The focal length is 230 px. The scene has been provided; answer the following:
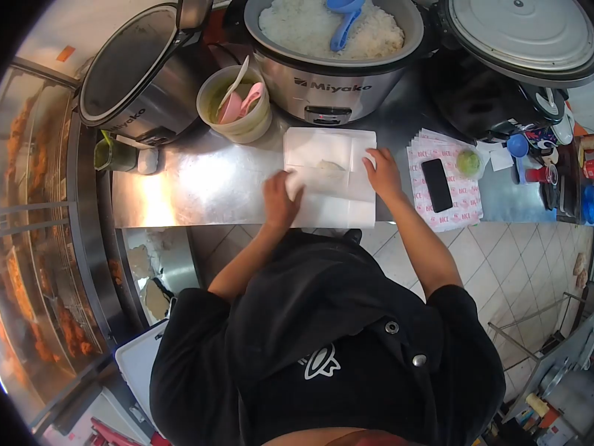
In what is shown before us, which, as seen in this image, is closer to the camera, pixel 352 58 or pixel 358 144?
pixel 352 58

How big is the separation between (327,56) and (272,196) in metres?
0.343

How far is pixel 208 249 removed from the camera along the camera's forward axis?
1.528 metres

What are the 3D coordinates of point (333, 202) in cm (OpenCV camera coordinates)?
(9.9, -5.6, 61.8)

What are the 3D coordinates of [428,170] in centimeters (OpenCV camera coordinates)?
(40.3, -16.8, 60.9)

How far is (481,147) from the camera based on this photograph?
585 mm

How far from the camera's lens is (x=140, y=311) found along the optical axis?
2.438 ft

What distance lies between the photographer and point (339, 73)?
32.6 cm

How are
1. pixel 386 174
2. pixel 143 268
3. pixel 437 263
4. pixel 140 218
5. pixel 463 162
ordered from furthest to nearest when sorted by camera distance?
pixel 143 268
pixel 140 218
pixel 463 162
pixel 386 174
pixel 437 263

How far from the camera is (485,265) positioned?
143.0 cm

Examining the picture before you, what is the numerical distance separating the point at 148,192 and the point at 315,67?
0.673 metres

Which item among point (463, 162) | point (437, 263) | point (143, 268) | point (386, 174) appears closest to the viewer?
point (437, 263)

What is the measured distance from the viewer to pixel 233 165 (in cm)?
65.2

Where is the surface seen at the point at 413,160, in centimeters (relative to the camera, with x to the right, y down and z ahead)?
(35.0, -19.4, 61.1)

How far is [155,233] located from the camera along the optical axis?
1.367m

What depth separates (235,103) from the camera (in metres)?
0.503

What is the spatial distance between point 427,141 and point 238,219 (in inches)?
24.92

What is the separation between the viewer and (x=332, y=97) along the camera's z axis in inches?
20.59

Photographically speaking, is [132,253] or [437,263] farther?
[132,253]

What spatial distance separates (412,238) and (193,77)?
66.4cm

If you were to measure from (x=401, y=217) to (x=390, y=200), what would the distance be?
0.170 ft

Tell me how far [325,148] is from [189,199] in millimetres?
446
